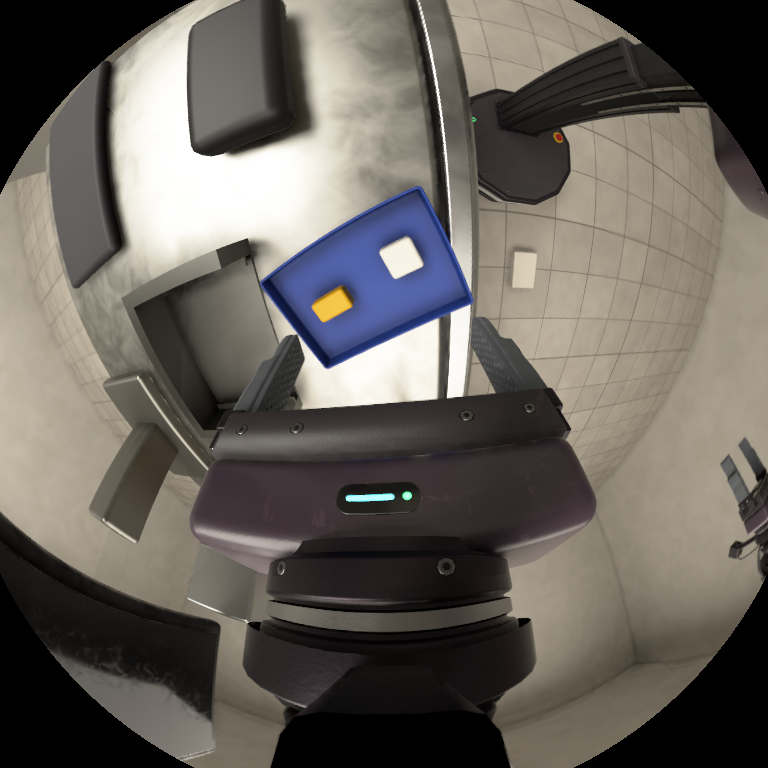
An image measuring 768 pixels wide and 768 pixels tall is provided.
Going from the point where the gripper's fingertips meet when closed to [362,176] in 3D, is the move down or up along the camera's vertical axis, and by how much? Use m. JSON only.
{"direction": "up", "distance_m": 0.183}

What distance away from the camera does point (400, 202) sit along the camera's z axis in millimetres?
218

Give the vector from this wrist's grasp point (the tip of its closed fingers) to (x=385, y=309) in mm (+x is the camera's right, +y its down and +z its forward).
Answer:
(1, -58, 135)

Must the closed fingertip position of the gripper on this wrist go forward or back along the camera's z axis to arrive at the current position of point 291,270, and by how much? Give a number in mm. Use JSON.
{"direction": "forward", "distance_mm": 103}

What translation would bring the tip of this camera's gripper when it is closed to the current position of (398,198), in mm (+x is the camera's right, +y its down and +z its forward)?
(14, -158, 53)

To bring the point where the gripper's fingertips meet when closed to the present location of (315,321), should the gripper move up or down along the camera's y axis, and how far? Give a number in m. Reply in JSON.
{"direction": "up", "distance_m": 0.048}

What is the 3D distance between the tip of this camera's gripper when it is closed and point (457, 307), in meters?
0.147

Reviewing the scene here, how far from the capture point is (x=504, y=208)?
3.107 feet

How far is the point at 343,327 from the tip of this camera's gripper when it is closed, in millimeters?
164

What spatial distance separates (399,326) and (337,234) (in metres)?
0.131

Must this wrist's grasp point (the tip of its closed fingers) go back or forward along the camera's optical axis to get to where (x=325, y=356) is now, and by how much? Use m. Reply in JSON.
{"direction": "forward", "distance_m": 0.172}

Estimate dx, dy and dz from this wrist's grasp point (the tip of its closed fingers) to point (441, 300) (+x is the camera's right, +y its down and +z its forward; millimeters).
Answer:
(67, -68, 126)

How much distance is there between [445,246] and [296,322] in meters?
0.194

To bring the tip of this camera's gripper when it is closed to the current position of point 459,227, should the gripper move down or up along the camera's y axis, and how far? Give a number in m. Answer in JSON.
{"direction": "up", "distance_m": 0.138}

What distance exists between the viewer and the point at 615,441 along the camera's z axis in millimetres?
2213

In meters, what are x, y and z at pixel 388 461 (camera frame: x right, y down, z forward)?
(0.001, 0.019, 0.062)

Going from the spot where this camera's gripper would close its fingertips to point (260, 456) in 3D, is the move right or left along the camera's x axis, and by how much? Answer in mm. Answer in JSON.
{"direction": "left", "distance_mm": 37}

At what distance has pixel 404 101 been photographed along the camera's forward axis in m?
0.146

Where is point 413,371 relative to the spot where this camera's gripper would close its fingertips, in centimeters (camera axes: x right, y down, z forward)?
(4.1, 1.2, 19.9)

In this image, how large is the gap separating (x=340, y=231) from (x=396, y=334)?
133mm
